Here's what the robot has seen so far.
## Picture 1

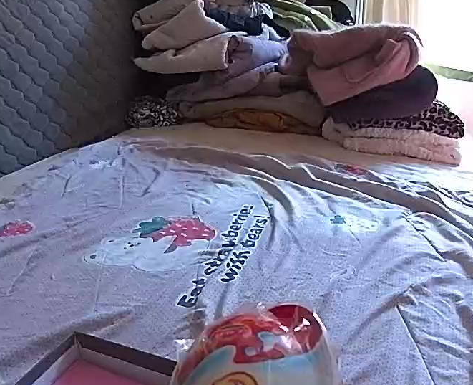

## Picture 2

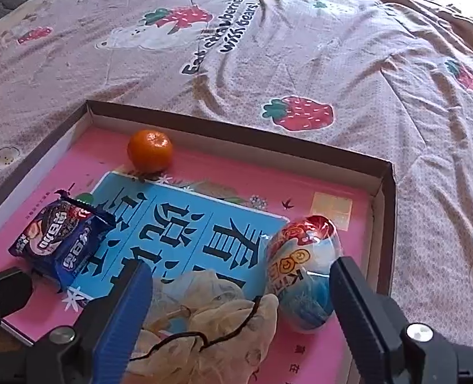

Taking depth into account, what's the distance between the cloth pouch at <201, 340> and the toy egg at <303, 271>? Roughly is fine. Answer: Around 63 mm.
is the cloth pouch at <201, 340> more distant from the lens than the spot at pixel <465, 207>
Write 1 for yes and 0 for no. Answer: 0
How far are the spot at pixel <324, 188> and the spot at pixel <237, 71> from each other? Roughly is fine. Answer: Around 196 mm.
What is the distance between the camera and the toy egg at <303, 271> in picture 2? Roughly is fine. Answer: Around 178 mm.
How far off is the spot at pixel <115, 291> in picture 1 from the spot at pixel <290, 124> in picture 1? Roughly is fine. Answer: Around 844 mm.
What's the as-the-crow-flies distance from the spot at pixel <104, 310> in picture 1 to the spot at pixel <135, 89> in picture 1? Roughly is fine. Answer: Around 1054 mm.
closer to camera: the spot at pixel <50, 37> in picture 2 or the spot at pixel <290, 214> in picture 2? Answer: The spot at pixel <290, 214> in picture 2.
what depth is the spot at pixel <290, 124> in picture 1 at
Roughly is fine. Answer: Around 1223 mm.
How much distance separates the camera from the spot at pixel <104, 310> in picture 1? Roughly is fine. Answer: Around 456 mm.
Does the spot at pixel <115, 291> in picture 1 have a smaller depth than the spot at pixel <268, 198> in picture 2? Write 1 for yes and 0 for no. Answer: 0
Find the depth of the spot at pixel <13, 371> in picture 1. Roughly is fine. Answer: Around 355 mm.
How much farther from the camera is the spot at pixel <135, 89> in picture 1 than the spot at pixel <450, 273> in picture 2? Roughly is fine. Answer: 1158 mm.
